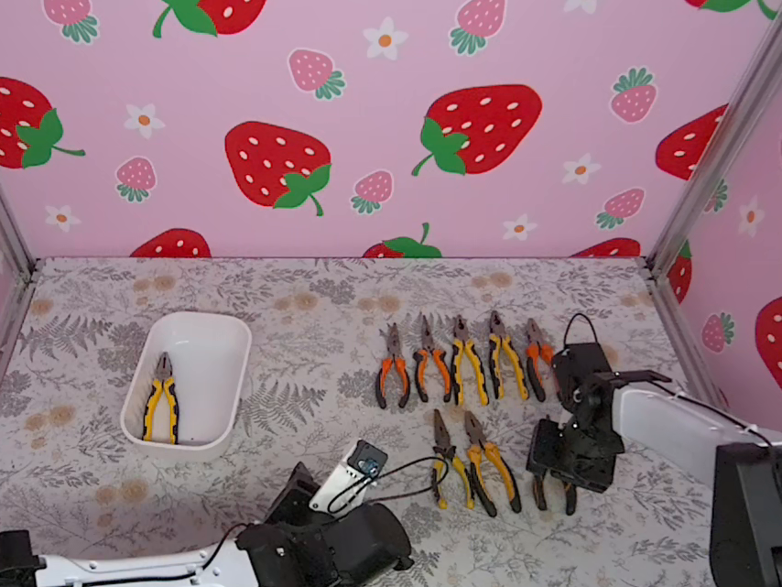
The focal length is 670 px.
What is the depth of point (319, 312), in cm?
116.5
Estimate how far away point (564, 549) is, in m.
0.897
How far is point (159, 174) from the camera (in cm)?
113.5
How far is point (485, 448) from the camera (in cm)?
97.8
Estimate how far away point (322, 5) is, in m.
0.923
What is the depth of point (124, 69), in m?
0.982
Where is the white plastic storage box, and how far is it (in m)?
(209, 353), 1.091 m
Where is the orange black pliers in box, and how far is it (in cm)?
(419, 358), 108.8 cm
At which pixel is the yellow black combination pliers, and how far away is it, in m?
(164, 383), 1.048 m
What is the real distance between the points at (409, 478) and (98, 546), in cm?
44.0
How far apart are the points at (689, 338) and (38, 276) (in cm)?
117.7
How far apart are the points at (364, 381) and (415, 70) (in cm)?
48.1
